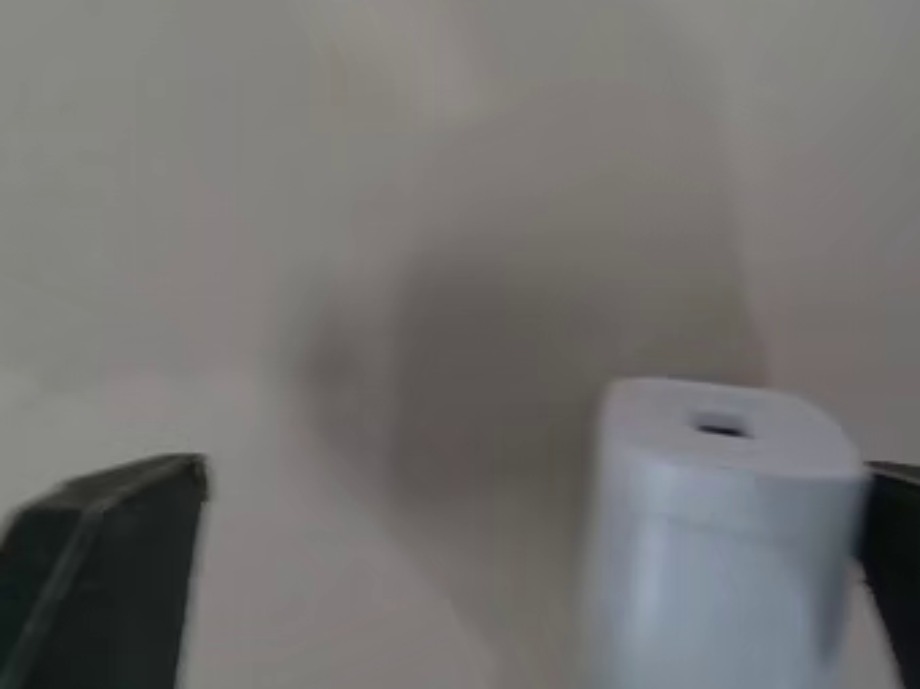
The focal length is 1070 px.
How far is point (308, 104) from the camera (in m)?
0.115
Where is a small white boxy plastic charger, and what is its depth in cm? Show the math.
Location: (731, 489)
Endpoints: (579, 654), (833, 686)
Size in pixels = √((833 − 579)² + (686 − 654)²) = 256 px
Real size ≈ 2.2 cm
Depth = focal length × real size ÷ size in pixels = 1070 × 2.2 ÷ 256 = 9.2 cm
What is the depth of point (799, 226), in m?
0.117
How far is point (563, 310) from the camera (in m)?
0.119
